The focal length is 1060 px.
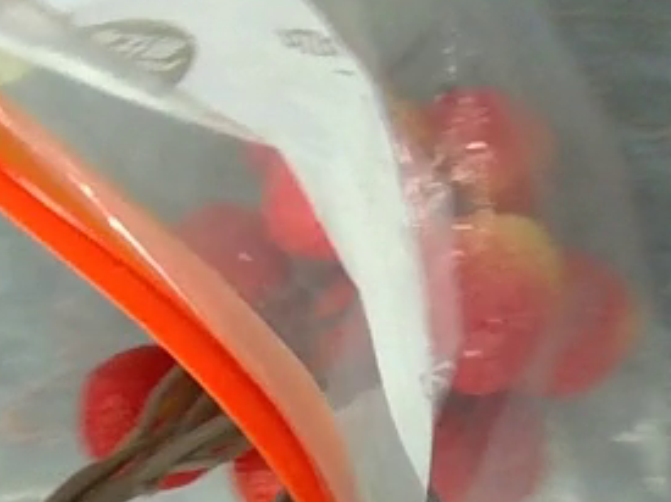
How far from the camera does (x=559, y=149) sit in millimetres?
295

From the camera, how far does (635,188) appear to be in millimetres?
287

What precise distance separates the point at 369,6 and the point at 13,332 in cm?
16.7

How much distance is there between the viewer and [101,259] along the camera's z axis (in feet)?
0.36

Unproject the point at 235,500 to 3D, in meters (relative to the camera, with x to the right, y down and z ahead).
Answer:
(-0.032, 0.081, 0.338)

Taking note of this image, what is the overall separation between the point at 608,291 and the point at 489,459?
6.0 centimetres

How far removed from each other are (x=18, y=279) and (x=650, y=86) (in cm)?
21.8

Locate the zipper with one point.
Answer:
(59, 222)

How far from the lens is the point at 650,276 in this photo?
0.29 meters

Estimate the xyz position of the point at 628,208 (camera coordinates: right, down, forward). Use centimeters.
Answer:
(8.0, -1.1, 28.8)

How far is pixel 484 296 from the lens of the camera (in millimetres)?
291

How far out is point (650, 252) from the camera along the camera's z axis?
285 mm

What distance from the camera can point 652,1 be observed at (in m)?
0.28

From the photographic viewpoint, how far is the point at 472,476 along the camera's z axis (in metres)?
0.31
